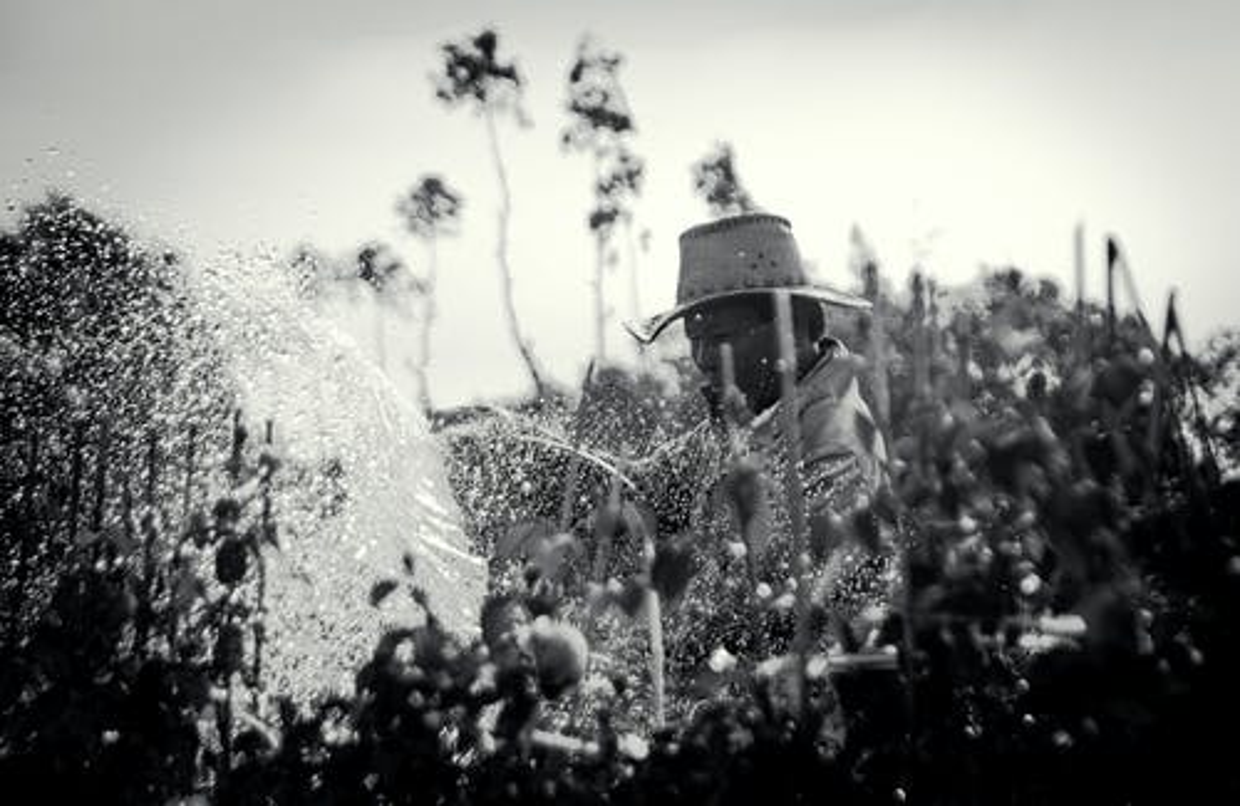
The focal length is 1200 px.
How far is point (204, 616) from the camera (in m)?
1.45
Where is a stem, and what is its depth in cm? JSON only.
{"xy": [794, 479], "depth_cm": 127.6}
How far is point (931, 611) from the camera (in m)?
1.09
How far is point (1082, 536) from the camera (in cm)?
102.8
